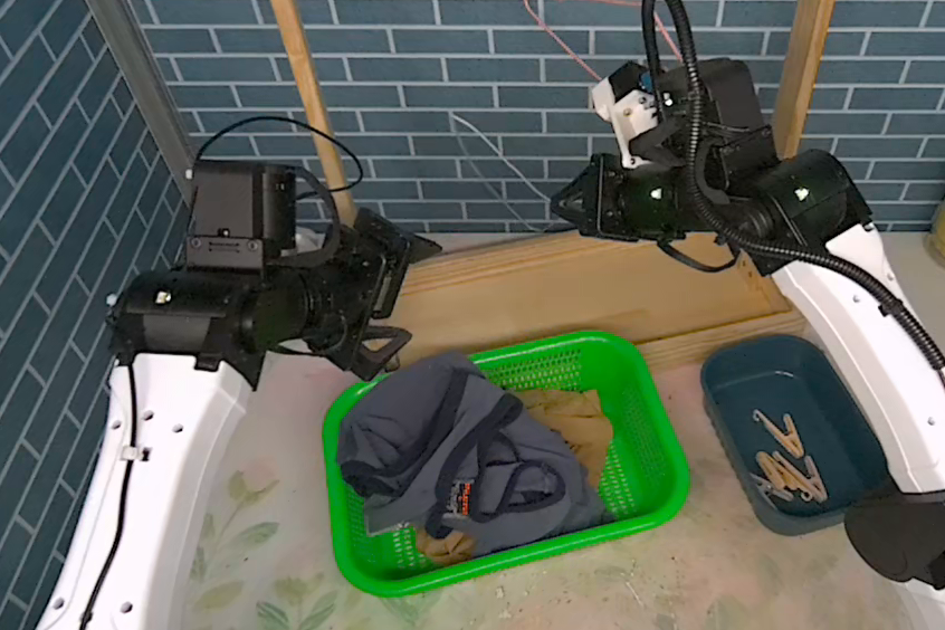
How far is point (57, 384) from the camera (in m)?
0.878
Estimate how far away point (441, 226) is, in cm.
125.7
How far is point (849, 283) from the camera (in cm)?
54.4
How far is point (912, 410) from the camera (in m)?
0.538
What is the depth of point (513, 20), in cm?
97.3
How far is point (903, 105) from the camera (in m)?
1.089
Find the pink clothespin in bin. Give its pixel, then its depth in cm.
(817, 487), 95.8 cm
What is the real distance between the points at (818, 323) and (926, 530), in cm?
15.1
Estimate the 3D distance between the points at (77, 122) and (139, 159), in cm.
12.3
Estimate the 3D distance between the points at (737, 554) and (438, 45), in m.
0.702
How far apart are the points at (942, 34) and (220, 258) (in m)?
0.880
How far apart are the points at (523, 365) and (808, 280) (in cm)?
50.9
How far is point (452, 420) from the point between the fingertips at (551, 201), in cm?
26.3
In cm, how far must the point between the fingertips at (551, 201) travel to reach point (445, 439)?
27.0
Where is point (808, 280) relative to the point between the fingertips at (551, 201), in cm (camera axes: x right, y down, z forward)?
17.8, 8.1, -21.5
